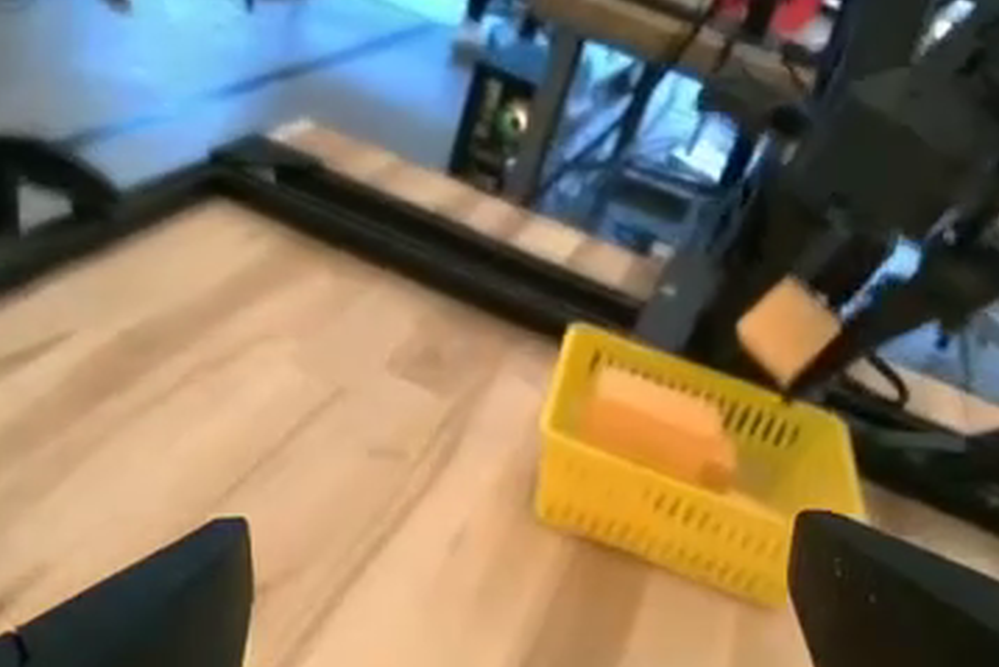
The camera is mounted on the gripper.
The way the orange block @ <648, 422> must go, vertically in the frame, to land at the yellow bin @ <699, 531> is down.
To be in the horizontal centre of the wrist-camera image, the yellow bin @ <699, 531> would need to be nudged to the left.
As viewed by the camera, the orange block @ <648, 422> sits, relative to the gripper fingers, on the right.
